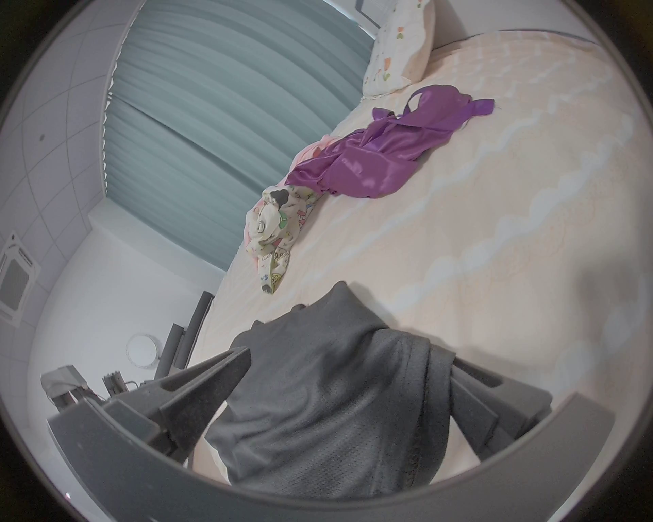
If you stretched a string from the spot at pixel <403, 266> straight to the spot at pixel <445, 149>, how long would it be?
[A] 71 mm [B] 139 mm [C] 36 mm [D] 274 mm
B
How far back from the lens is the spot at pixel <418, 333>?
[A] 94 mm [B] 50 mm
A
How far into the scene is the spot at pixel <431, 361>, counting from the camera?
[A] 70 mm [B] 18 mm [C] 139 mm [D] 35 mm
A
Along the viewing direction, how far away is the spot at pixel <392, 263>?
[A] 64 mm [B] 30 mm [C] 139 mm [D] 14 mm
C
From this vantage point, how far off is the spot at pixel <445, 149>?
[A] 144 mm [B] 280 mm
A
